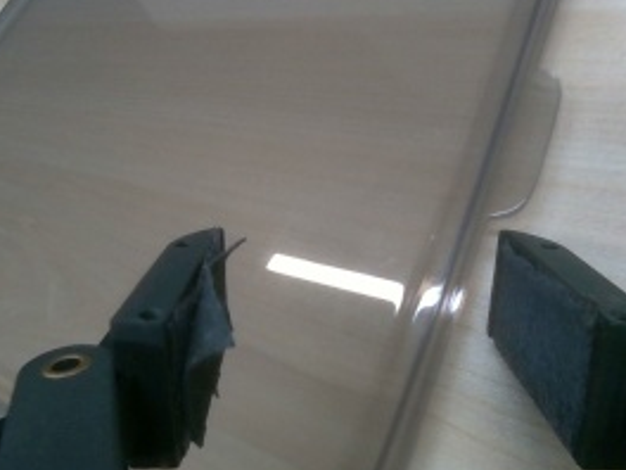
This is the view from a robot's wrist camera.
Compute the depth of the surface at 235,252 in camera coordinates. (Unit: inches)
6.5
Is the surface at 506,202 less than 7 inches from the camera?
Yes.
Please give distance of the surface at 506,202 from the surface at 86,126. (Unit: inches)
7.3
Which object, the lid at pixel 202,124 or the surface at 456,418, has more distance to the camera?
lid at pixel 202,124
